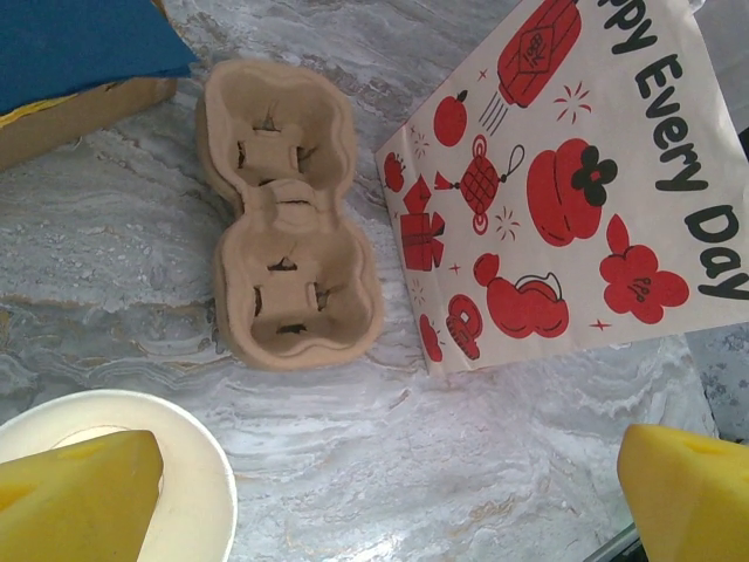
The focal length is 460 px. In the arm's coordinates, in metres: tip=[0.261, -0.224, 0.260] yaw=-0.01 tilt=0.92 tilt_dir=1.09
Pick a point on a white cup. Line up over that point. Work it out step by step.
White cup: pixel (200, 470)
Going straight down, the gripper lands at: (192, 446)
Error right in the image ≈ -0.016 m
Error up in the image ≈ -0.008 m
Image right, in the arm's axes = (cos(yaw), sin(yaw)) = (cos(-0.01), sin(-0.01)) = (1.000, -0.010)
Image up, in the arm's axes = (-sin(yaw), cos(yaw)) = (0.010, 1.000)
Move = error right × image right + error up × image up = -0.016 × (1.000, -0.010) + (-0.008) × (0.010, 1.000) = (-0.016, -0.008) m
Goal = tip + move = (0.261, -0.224) + (-0.016, -0.008) = (0.245, -0.232) m
Length of the move = √((-0.016)² + (-0.008)²) = 0.018 m
Already lined up (within 0.02 m)? 0.018 < 0.02, so yes
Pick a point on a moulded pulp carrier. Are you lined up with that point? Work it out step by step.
Moulded pulp carrier: pixel (287, 224)
Going straight down, the gripper lands at: (192, 446)
Error right in the image ≈ 0.032 m
Error up in the image ≈ 0.137 m
Image right, in the arm's axes = (cos(yaw), sin(yaw)) = (cos(-0.01), sin(-0.01)) = (1.000, -0.010)
Image up, in the arm's axes = (-sin(yaw), cos(yaw)) = (0.010, 1.000)
Move = error right × image right + error up × image up = 0.032 × (1.000, -0.010) + 0.137 × (0.010, 1.000) = (0.033, 0.137) m
Goal = tip + move = (0.261, -0.224) + (0.033, 0.137) = (0.294, -0.087) m
Length of the move = √(0.033² + 0.137²) = 0.141 m
Lined up (within 0.02 m)? 0.141 ≥ 0.02, so no
